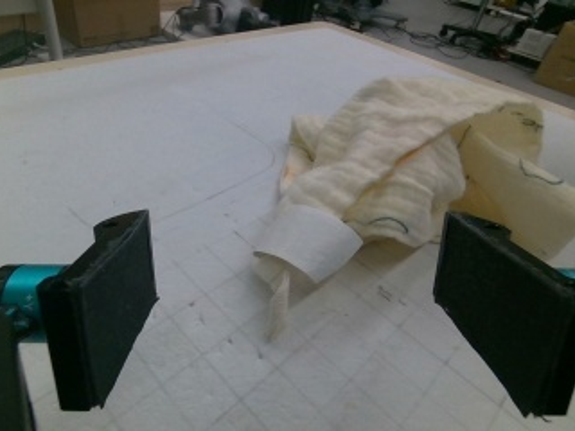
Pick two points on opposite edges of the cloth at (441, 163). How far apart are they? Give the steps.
Physical size ≈ 15.7 cm
Edges: (290, 149), (547, 173)
Size in pixels = √((547 - 290)² + (173 - 149)²) = 258 px
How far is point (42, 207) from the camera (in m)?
0.217
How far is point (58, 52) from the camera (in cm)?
172.8
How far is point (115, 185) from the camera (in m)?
0.238
